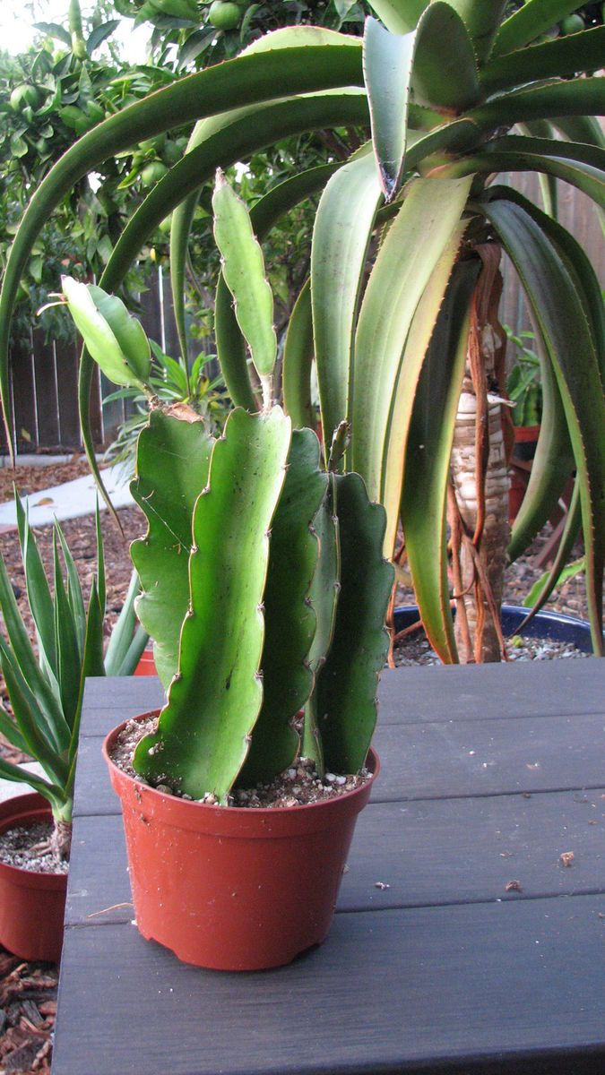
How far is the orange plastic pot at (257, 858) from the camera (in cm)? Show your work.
Endpoints: (106, 764), (379, 764)
Real size ~ 18.1 cm
Size in pixels = 379 - 106 = 273 px
Focal length ~ 890 px
Distance from the camera = focal length * real size / size in pixels = 890 * 18.1 / 273 = 59.0 cm
